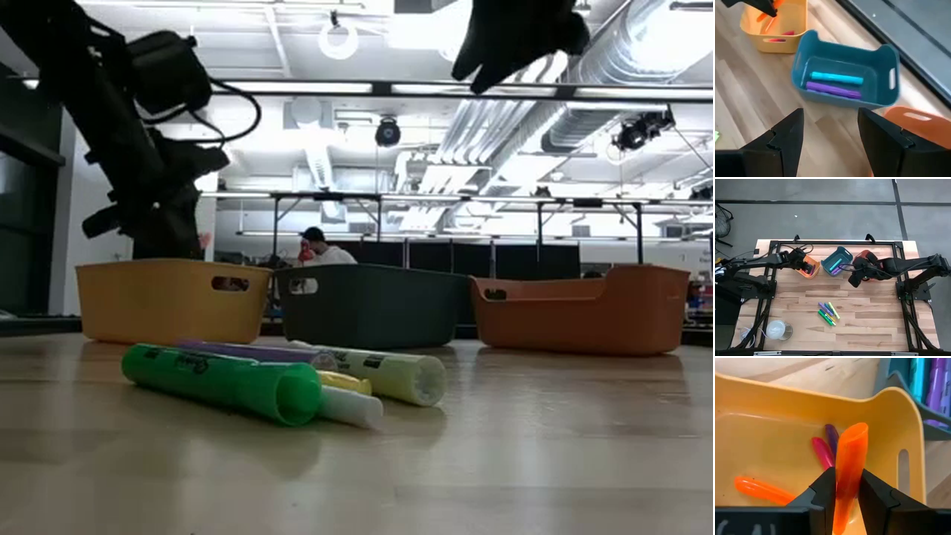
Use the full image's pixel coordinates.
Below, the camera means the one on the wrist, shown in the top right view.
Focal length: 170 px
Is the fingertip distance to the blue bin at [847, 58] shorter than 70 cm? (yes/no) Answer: Yes
